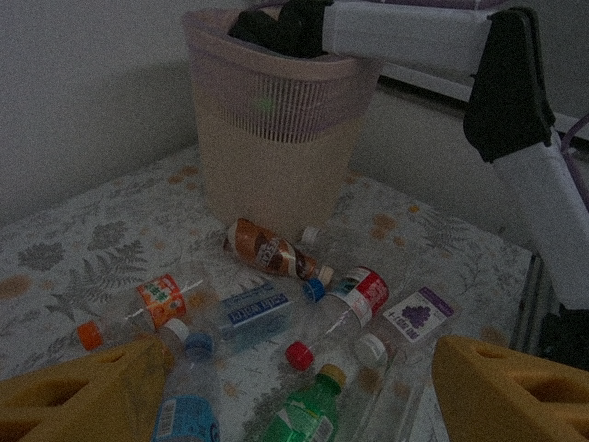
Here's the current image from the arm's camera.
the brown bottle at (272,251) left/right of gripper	left
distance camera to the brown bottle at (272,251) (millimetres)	516
